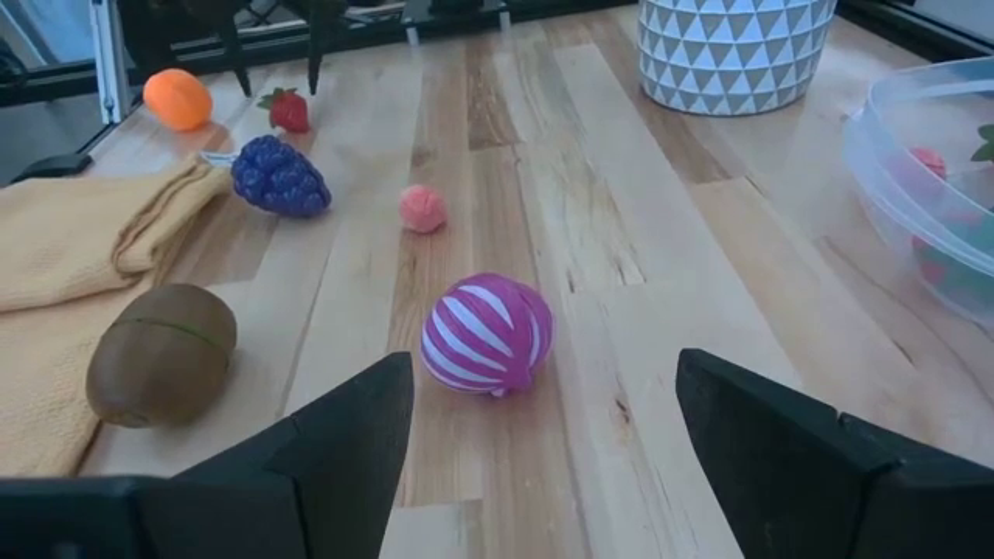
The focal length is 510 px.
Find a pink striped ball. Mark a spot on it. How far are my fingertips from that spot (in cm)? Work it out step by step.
Where the fingertips would meet: pixel (547, 369), depth ≈ 10.9 cm
Pink striped ball: pixel (488, 325), depth ≈ 18.7 cm
Forward = object depth - fingertip depth = 18.7 - 10.9 = 7.8 cm
Right of the fingertips ≈ -1.4 cm
Down from the fingertips ≈ -0.3 cm
Distance = √(forward² + right² + down²) = √(7.8² + (-1.4)² + (-0.3)²) = 7.9 cm
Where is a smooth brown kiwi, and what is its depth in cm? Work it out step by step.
Pixel: (157, 374)
Opposite edges: (143, 426), (181, 284)
Size in the image = √((181 - 143)² + (426 - 284)²) = 147 px
Actual size ≈ 6.3 cm
Depth = focal length × actual size / size in the image = 510 × 6.3 / 147 = 21.9 cm
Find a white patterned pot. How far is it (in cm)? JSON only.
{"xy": [730, 52], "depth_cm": 32.9}
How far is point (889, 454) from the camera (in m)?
0.062
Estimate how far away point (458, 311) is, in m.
0.189
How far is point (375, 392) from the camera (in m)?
0.084
